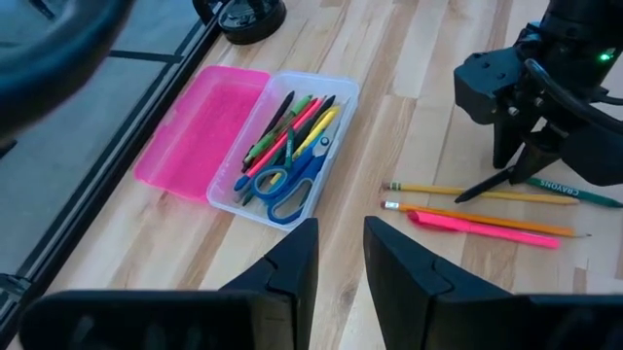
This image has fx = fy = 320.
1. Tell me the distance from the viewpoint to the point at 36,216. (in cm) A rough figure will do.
around 177 cm
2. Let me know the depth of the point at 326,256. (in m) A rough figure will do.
around 0.35 m
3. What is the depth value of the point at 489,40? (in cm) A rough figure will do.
around 43 cm
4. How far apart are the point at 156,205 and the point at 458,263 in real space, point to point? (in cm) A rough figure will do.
around 40 cm
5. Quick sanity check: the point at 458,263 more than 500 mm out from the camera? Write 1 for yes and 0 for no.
0
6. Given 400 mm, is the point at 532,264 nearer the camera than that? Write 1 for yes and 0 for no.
1
